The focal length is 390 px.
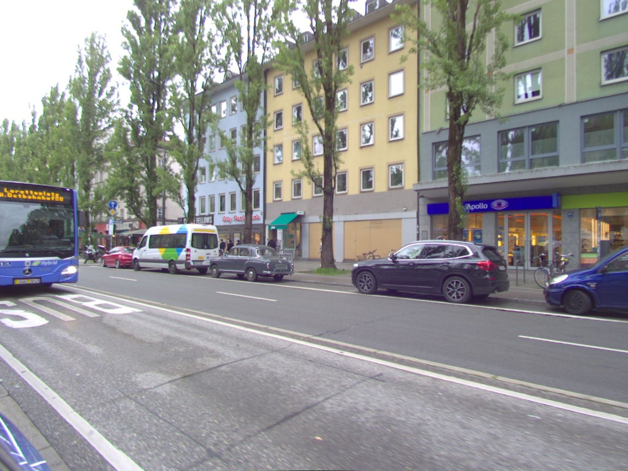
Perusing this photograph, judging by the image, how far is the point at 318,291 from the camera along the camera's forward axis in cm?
1295

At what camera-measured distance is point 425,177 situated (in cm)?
2299

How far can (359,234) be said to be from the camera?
2622cm

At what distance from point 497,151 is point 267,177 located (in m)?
18.4

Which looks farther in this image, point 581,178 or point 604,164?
point 581,178

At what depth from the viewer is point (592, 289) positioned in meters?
8.43

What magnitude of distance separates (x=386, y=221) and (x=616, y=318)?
16.8m

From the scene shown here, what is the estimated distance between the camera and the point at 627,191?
1658 cm

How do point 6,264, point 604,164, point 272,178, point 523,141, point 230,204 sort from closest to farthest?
point 6,264, point 604,164, point 523,141, point 272,178, point 230,204

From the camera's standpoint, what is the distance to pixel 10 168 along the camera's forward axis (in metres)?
67.2

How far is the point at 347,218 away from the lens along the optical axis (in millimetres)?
26891

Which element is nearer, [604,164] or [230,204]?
[604,164]

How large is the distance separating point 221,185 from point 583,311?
3300 cm

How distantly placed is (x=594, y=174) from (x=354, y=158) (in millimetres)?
14024

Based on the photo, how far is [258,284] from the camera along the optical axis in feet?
51.1

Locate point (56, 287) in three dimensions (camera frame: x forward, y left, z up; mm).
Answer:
(12537, 8181, -1606)

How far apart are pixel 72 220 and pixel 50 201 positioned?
73 cm

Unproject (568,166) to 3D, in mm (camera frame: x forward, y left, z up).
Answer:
(16556, -10856, 2856)

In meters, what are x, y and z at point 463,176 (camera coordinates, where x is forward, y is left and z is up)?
(15.68, -6.00, 2.32)

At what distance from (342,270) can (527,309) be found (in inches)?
485

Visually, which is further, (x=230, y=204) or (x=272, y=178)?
(x=230, y=204)

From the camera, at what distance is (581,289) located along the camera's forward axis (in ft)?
28.2

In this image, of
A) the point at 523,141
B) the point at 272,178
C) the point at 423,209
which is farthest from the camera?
the point at 272,178
